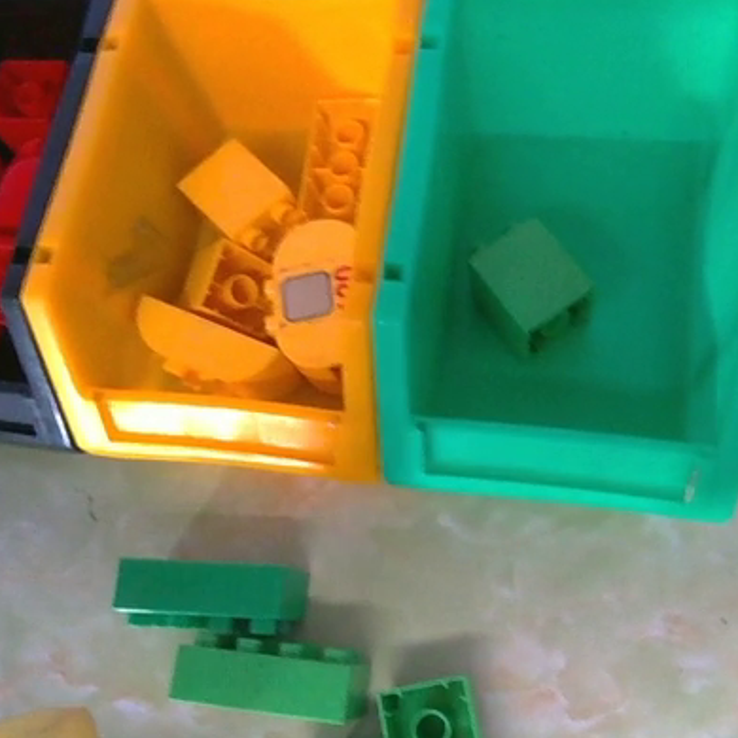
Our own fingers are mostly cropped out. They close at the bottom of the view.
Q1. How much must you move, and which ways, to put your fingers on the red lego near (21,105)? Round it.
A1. Left: 0.19 m, up: 0.07 m and forward: 0.29 m

